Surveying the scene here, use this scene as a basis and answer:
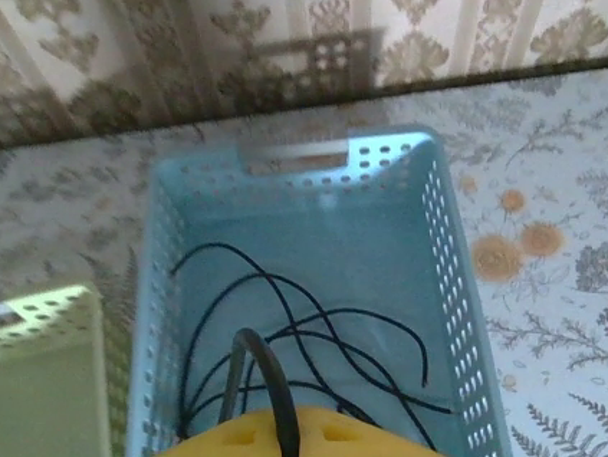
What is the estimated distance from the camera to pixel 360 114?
0.514m

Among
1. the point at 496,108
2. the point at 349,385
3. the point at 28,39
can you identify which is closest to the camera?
the point at 349,385

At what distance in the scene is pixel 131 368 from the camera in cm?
33.1

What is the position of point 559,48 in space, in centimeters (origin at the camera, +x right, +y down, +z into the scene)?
(23.0, -16.3, 51.0)

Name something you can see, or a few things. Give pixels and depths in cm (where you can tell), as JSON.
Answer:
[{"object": "basket", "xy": [447, 253], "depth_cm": 38.3}, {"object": "black cable", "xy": [255, 339]}]

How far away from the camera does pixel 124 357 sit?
0.359 metres

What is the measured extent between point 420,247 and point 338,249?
0.063m

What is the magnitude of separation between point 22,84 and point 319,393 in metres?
0.362

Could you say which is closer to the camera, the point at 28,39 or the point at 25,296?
the point at 25,296

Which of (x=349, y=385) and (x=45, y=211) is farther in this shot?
(x=45, y=211)

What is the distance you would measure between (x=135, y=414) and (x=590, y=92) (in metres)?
0.456

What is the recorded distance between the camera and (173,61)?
1.552ft

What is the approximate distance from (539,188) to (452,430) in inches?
8.22

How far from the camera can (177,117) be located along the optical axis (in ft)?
1.754

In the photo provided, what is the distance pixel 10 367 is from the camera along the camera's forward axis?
42.1cm

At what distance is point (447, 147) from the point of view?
1.601 feet

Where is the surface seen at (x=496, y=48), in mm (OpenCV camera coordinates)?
(170, -160, 502)

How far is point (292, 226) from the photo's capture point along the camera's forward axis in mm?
459
